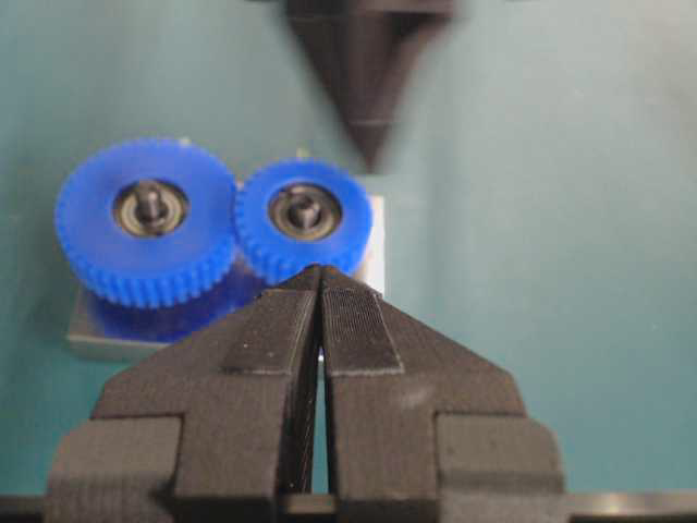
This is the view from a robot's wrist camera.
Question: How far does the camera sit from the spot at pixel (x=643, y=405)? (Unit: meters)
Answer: 0.351 m.

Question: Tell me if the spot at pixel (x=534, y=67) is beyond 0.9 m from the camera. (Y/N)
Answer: N.

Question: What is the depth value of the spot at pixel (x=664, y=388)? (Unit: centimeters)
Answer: 35.8 cm.

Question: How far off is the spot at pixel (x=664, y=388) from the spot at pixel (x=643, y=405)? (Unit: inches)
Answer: 0.7 in.

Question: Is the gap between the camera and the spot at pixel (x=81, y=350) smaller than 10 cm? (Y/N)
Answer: N.

